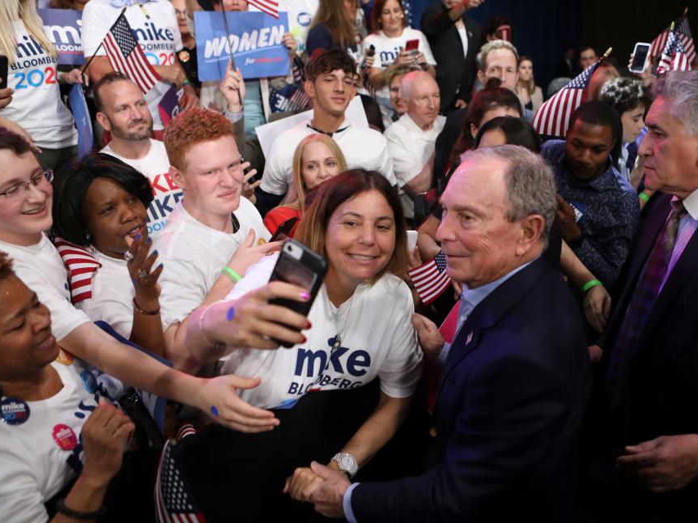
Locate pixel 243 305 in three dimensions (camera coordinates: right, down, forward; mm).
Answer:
(-249, 103, 1456)

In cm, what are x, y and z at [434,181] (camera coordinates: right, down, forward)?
(66, -62, 472)

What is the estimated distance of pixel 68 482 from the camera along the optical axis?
1871 mm

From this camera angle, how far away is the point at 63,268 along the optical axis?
245 cm

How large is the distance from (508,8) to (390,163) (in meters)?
9.05

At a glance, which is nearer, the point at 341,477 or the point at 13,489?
the point at 13,489

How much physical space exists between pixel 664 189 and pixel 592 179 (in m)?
1.12

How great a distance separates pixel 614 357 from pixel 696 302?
1.57 ft

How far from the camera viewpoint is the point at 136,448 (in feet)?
7.15

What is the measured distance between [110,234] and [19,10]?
6.83 feet

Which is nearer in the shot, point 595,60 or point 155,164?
point 155,164

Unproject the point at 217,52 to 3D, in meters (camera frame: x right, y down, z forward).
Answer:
(-0.99, -1.58, 4.66)

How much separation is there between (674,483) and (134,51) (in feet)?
13.1

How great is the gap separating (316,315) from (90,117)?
306 centimetres

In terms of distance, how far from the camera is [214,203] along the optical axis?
263cm

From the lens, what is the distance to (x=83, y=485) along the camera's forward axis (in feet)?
5.75

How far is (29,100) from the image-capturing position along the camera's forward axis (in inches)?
155

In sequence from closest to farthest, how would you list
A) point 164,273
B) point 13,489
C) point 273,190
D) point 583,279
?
1. point 13,489
2. point 164,273
3. point 583,279
4. point 273,190

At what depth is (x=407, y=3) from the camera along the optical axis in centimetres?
621

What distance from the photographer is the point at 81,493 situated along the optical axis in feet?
5.73

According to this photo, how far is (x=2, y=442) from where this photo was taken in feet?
5.57

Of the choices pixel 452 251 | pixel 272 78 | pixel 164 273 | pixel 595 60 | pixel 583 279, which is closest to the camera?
pixel 452 251

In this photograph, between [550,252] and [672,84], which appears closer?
[672,84]
